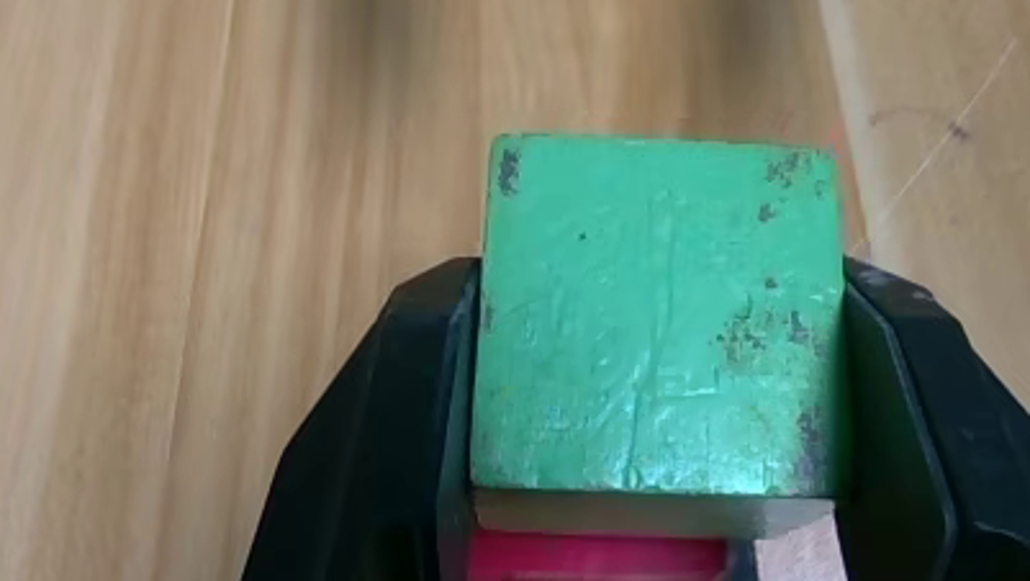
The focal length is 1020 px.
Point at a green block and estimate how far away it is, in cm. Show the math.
Pixel: (661, 389)
Opposite edges: (481, 330), (838, 345)
Apparent span = sqrt((838 - 481)^2 + (345 - 330)^2) = 357 px
Real span ≈ 3.7 cm
Depth = focal length * real span / apparent span = 1020 * 3.7 / 357 = 10.6 cm
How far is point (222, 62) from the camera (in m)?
0.227
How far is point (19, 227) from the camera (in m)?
0.206
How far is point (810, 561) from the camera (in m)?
0.176
